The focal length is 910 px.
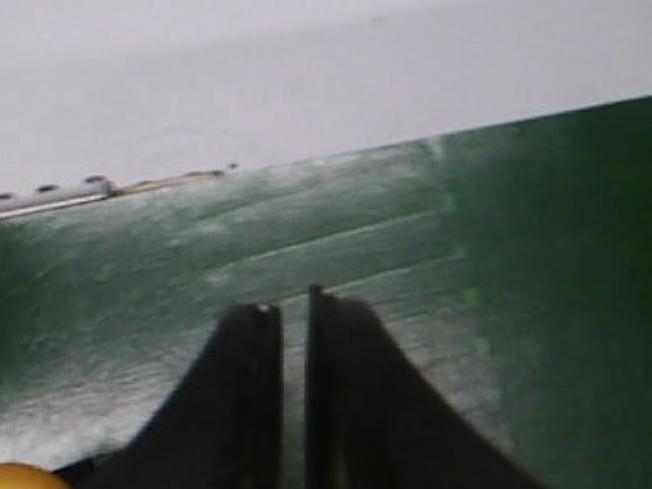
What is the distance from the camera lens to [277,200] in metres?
0.276

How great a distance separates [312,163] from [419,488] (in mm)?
208

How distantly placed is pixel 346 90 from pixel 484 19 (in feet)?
0.208

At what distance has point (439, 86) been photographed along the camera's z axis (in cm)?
35.5

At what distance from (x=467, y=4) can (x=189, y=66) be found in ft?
0.373

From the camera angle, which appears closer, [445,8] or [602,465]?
[602,465]

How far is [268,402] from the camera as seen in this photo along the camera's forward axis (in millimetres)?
104

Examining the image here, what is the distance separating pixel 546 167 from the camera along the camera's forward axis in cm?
28.2

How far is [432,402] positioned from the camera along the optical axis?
0.091 m

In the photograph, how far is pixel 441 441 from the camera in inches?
3.28

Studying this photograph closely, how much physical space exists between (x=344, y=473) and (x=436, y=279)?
190mm

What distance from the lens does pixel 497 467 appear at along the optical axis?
0.079 m

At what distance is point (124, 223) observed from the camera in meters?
0.272

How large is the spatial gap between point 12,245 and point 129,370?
5.1 centimetres

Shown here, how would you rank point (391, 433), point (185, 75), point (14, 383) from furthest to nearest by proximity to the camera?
point (185, 75), point (14, 383), point (391, 433)

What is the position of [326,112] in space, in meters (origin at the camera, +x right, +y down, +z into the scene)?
(0.000, -0.051, 0.350)

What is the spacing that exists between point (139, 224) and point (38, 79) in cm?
10.9

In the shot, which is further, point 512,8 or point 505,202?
point 512,8

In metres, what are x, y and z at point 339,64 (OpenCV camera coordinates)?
(0.005, -0.071, 0.354)

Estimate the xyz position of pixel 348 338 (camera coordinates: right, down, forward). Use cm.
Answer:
(0.2, 1.1, 10.5)

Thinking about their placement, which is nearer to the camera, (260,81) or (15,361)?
(15,361)

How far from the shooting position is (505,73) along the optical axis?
1.171 feet

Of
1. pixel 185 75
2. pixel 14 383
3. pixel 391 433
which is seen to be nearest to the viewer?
pixel 391 433
